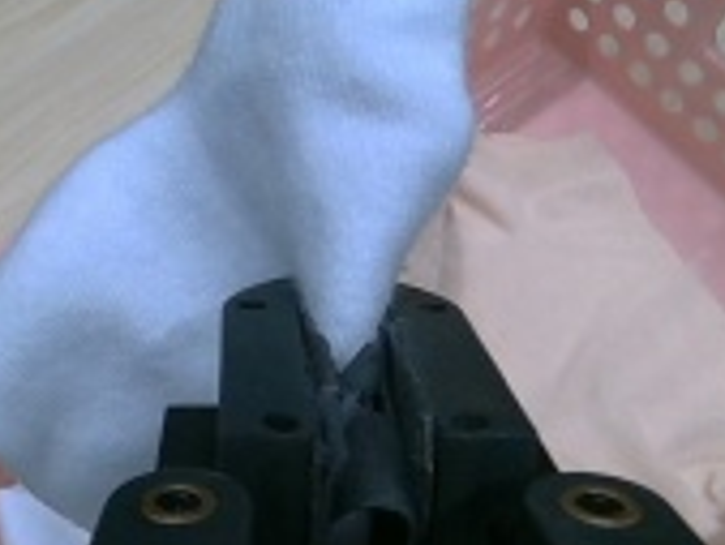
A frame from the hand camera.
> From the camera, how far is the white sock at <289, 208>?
About 11 cm.
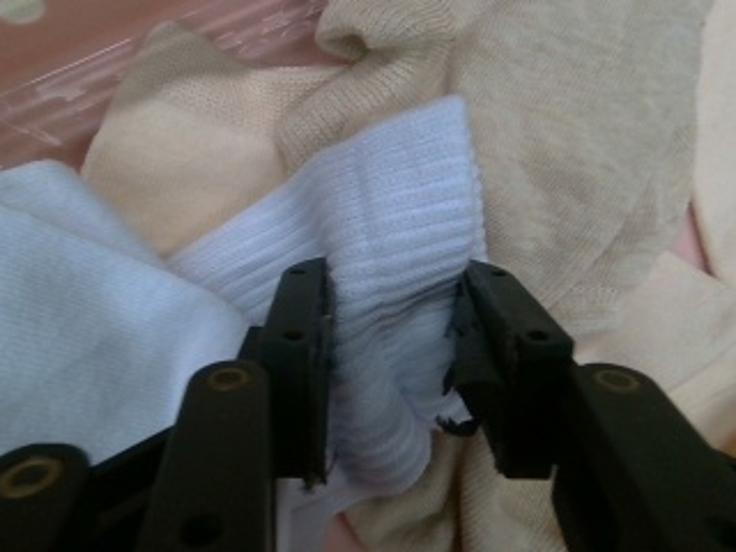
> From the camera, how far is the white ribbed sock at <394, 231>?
About 9 cm.
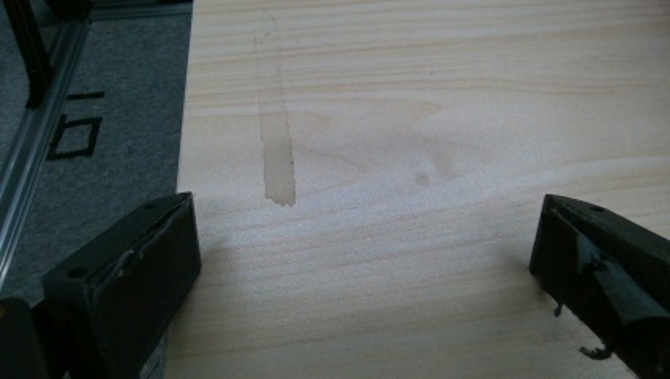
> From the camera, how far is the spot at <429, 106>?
About 12 cm.
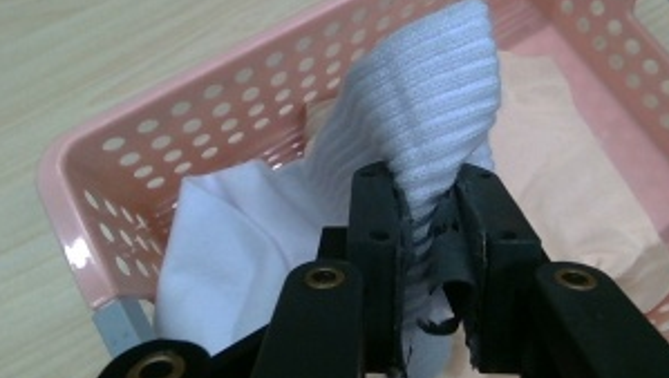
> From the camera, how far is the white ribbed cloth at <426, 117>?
About 10 cm.
